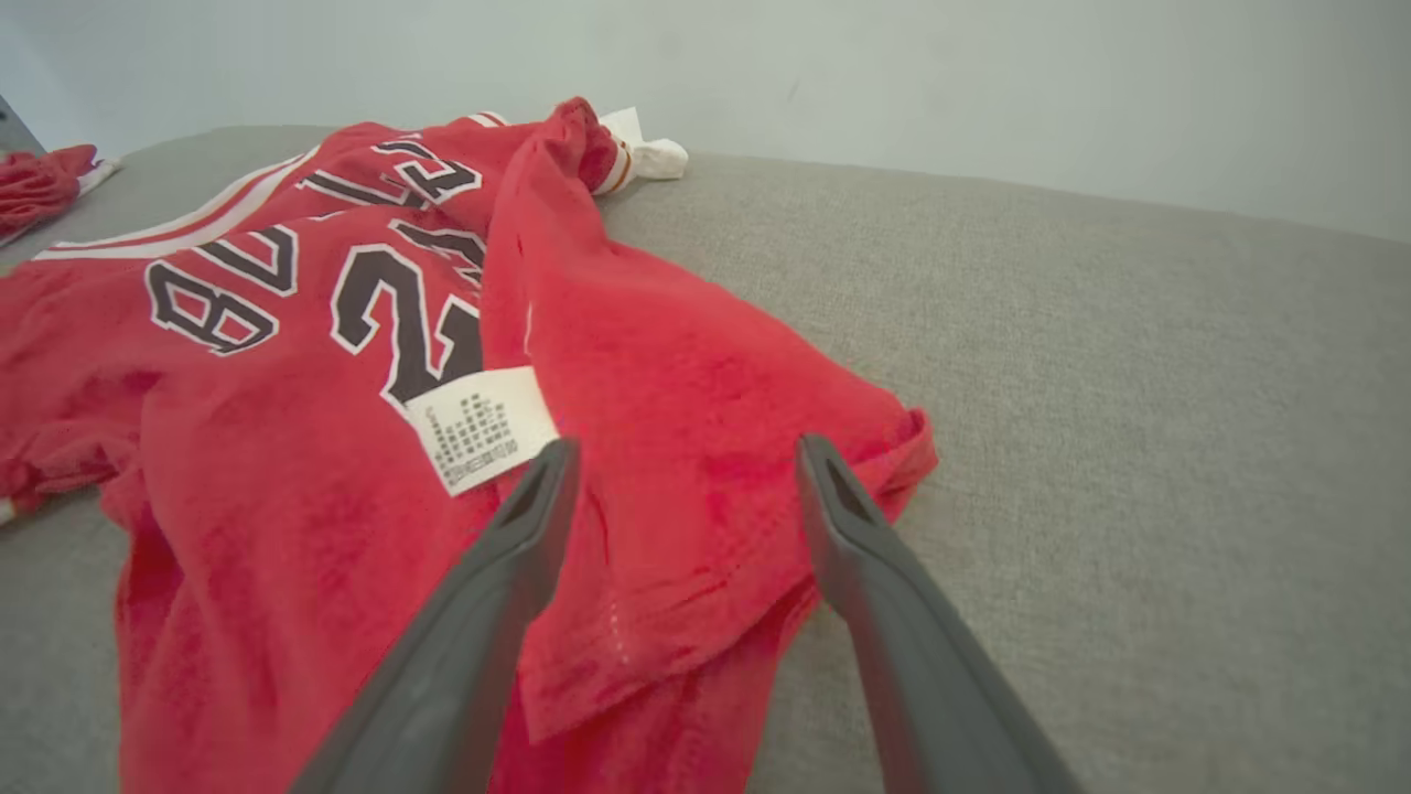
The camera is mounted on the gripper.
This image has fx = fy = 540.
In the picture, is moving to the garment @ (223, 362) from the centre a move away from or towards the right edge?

away from

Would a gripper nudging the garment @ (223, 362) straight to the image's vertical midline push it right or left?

right

